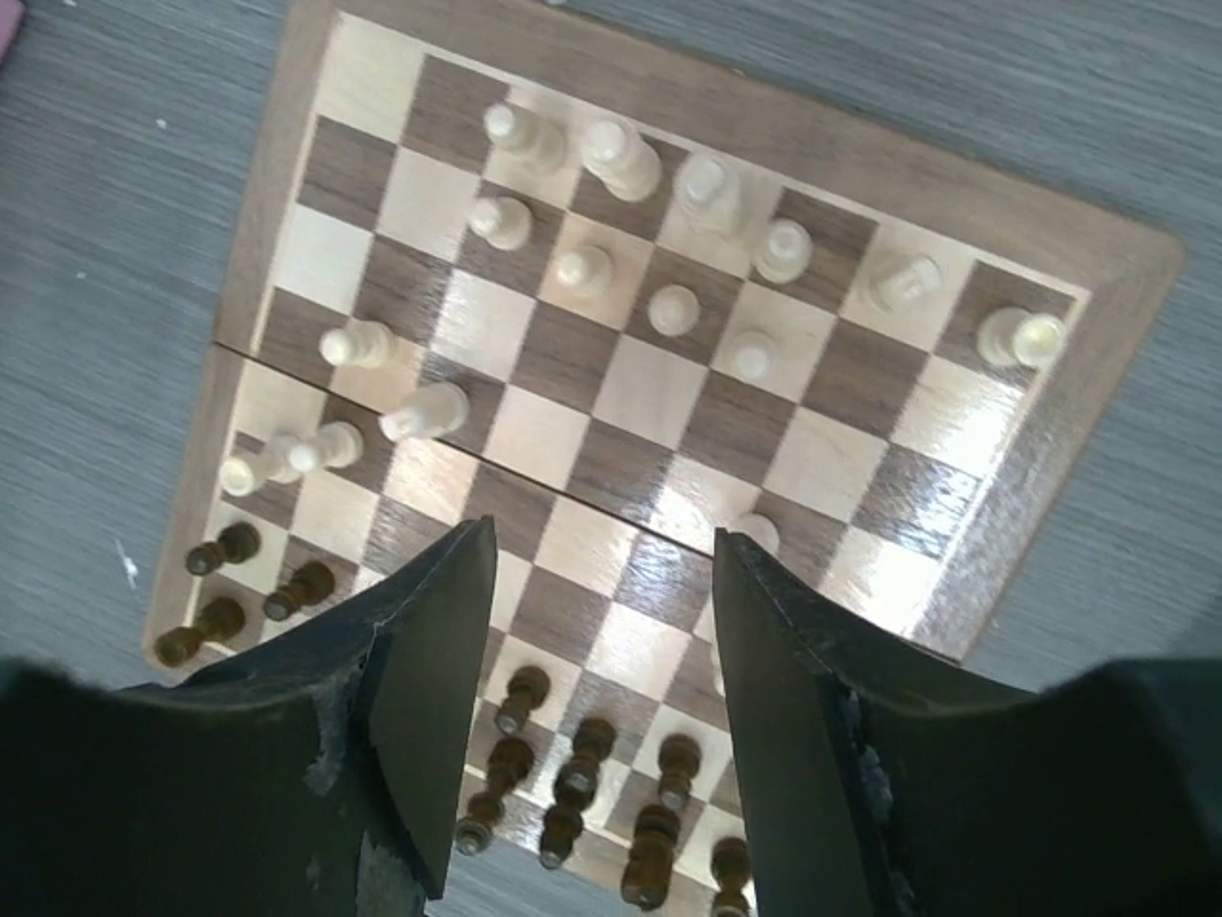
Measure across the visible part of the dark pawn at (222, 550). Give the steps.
True size ≈ 2.8 cm
Endpoints: (186, 569), (258, 533)
Size in the image = √((258 - 186)² + (569 - 533)²) = 80 px
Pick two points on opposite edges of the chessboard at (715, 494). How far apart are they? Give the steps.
True size ≈ 28.4 cm
Endpoints: (220, 307), (997, 601)
Size in the image = √((997 - 220)² + (601 - 307)²) = 831 px
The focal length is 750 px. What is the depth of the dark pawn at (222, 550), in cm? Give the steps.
Distance = focal length × true size / size in the image = 750 × 2.8 / 80 = 26.2 cm
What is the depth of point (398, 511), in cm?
27.0
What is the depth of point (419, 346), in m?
0.256
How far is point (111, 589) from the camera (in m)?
0.334
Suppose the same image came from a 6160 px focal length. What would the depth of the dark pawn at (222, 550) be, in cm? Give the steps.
Distance = focal length × true size / size in the image = 6160 × 2.8 / 80 = 215.6 cm
